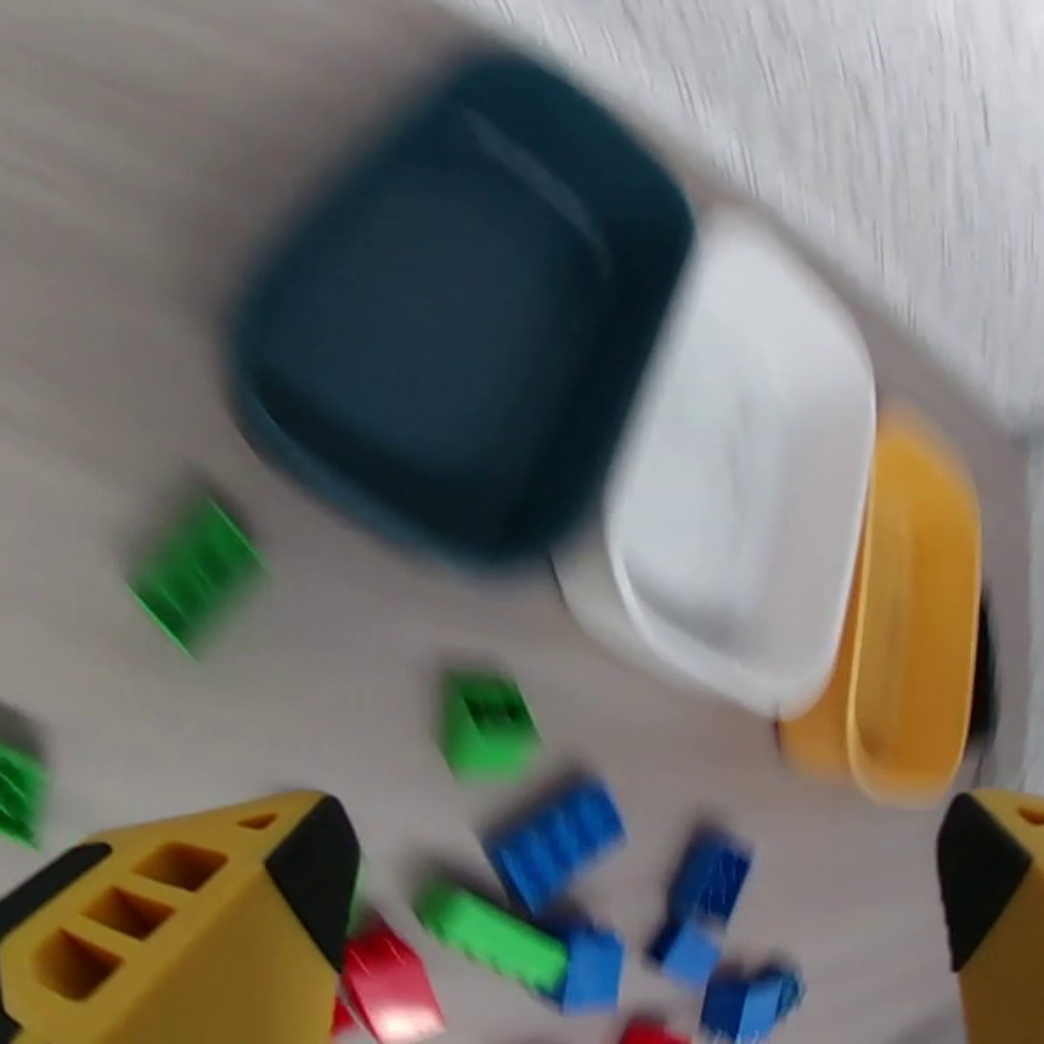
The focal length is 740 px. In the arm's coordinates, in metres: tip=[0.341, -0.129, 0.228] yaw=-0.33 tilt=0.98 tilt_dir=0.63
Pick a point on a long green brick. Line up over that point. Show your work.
Long green brick: at (480, 931)
Going straight down, the gripper lands at: (262, 737)
Gap right in the picture ≈ 0.082 m
Gap up in the picture ≈ -0.079 m
Picture right, in the arm's axes = (cos(yaw), sin(yaw)) = (cos(-0.33), sin(-0.33)) = (0.946, -0.324)
Picture up, in the arm's axes = (-sin(yaw), cos(yaw)) = (0.324, 0.946)
Move = gap right · picture right + gap up · picture up = 0.082 · (0.946, -0.324) + (-0.079) · (0.324, 0.946) = (0.052, -0.101) m
Target = tip + move = (0.341, -0.129) + (0.052, -0.101) = (0.393, -0.230) m
Length of the move = √(0.052² + (-0.101)²) = 0.114 m
Lined up to begin with (within 0.02 m)? 0.114 ≥ 0.02, so no
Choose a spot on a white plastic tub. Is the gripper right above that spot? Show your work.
White plastic tub: at (709, 570)
Going straight down, the gripper lands at: (262, 737)
Gap right in the picture ≈ 0.242 m
Gap up in the picture ≈ 0.097 m
Picture right, in the arm's axes = (cos(yaw), sin(yaw)) = (cos(-0.33), sin(-0.33)) = (0.946, -0.324)
Picture up, in the arm's axes = (-sin(yaw), cos(yaw)) = (0.324, 0.946)
Move = gap right · picture right + gap up · picture up = 0.242 · (0.946, -0.324) + 0.097 · (0.324, 0.946) = (0.260, 0.013) m
Target = tip + move = (0.341, -0.129) + (0.260, 0.013) = (0.601, -0.116) m
Length of the move = √(0.260² + 0.013²) = 0.260 m
Lined up (within 0.02 m)? 0.260 ≥ 0.02, so no
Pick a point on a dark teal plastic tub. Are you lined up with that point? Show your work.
Dark teal plastic tub: at (442, 341)
Going straight down, the gripper lands at: (262, 737)
Gap right in the picture ≈ 0.066 m
Gap up in the picture ≈ 0.182 m
Picture right, in the arm's axes = (cos(yaw), sin(yaw)) = (cos(-0.33), sin(-0.33)) = (0.946, -0.324)
Picture up, in the arm's axes = (-sin(yaw), cos(yaw)) = (0.324, 0.946)
Move = gap right · picture right + gap up · picture up = 0.066 · (0.946, -0.324) + 0.182 · (0.324, 0.946) = (0.121, 0.151) m
Target = tip + move = (0.341, -0.129) + (0.121, 0.151) = (0.462, 0.022) m
Length of the move = √(0.121² + 0.151²) = 0.193 m
Lined up (within 0.02 m)? 0.193 ≥ 0.02, so no
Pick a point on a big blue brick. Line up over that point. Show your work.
Big blue brick: at (578, 828)
Going straight down, the gripper lands at: (262, 737)
Gap right in the picture ≈ 0.141 m
Gap up in the picture ≈ -0.038 m
Picture right, in the arm's axes = (cos(yaw), sin(yaw)) = (cos(-0.33), sin(-0.33)) = (0.946, -0.324)
Picture up, in the arm's axes = (-sin(yaw), cos(yaw)) = (0.324, 0.946)
Move = gap right · picture right + gap up · picture up = 0.141 · (0.946, -0.324) + (-0.038) · (0.324, 0.946) = (0.121, -0.082) m
Target = tip + move = (0.341, -0.129) + (0.121, -0.082) = (0.462, -0.211) m
Length of the move = √(0.121² + (-0.082)²) = 0.146 m
Lined up to begin with (within 0.02 m)? 0.146 ≥ 0.02, so no
